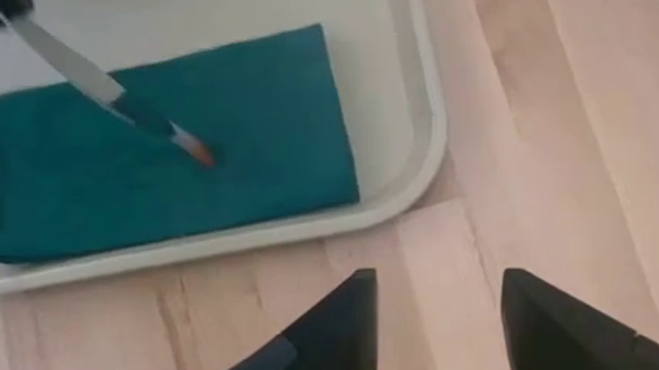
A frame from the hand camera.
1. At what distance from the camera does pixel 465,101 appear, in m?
0.327 m
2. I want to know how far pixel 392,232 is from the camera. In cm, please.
31.6 cm
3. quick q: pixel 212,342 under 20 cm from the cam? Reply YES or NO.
NO
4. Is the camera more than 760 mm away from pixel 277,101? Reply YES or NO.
NO
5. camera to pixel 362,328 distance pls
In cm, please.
8.4 cm
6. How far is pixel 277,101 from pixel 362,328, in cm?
26.5 cm
